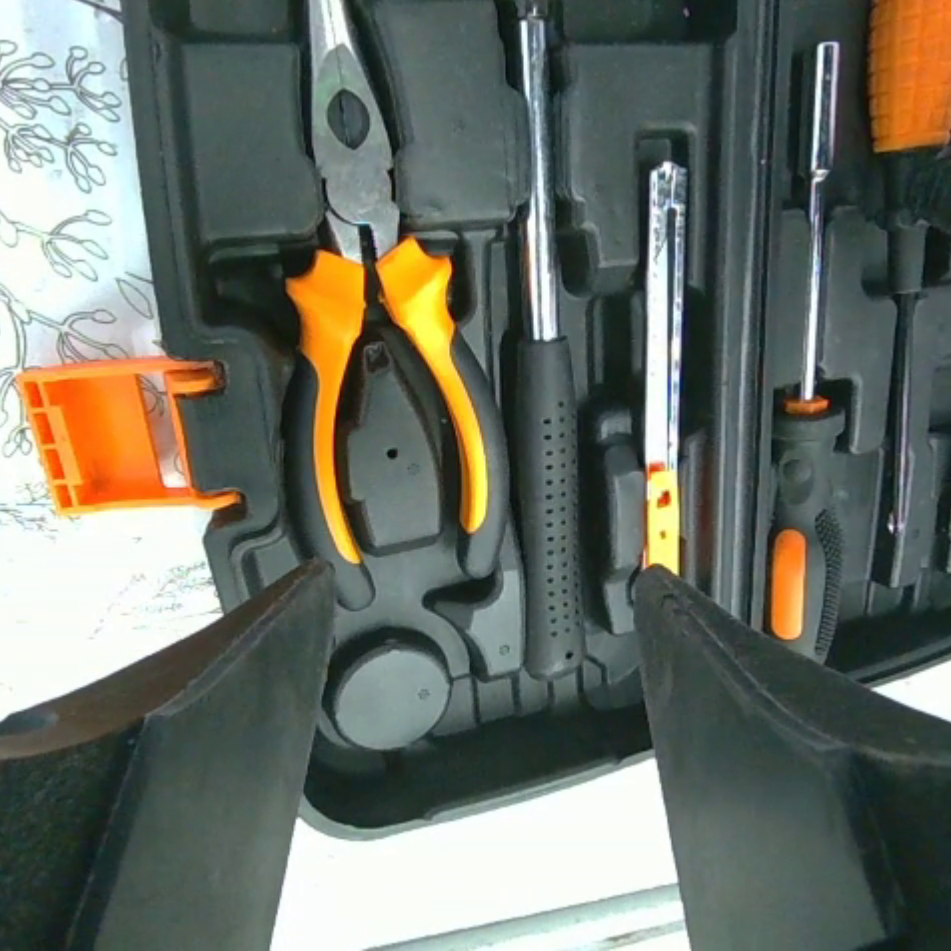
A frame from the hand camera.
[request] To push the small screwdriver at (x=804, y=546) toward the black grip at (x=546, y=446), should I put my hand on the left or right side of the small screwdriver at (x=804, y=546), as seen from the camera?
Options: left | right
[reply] right
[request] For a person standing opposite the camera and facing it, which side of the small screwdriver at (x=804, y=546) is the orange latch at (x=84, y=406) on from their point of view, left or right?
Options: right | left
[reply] right
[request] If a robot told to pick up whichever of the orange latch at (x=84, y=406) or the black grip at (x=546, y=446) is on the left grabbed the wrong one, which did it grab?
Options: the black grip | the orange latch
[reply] the black grip
